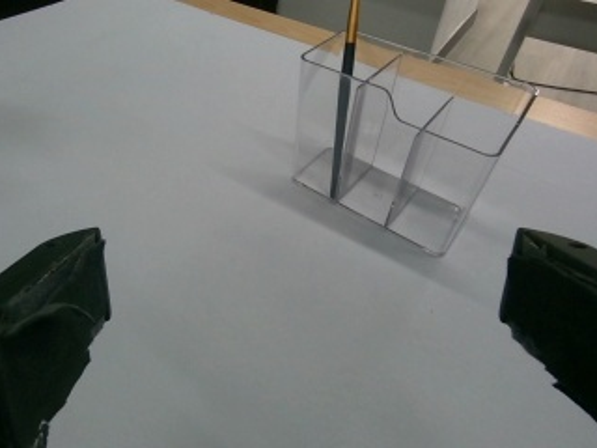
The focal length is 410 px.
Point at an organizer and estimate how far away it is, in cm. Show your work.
Pixel: (437, 112)
Endpoints: (300, 75), (487, 173)
Span in the image = √((487 - 300)² + (173 - 75)²) = 211 px
Physical span ≈ 12.5 cm
Depth = focal length × physical span / span in the image = 410 × 12.5 / 211 = 24.3 cm
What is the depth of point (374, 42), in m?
0.279
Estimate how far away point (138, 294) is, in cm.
25.2
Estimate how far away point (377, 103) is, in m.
0.238
